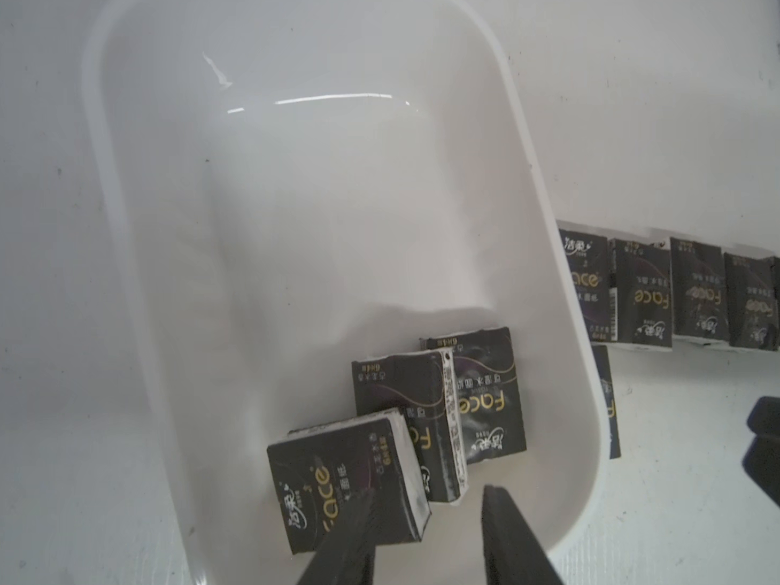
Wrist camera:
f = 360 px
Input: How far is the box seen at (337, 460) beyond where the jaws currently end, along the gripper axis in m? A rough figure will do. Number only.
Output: 0.04
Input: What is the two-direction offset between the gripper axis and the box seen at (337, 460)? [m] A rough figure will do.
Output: left by 0.03, down by 0.05
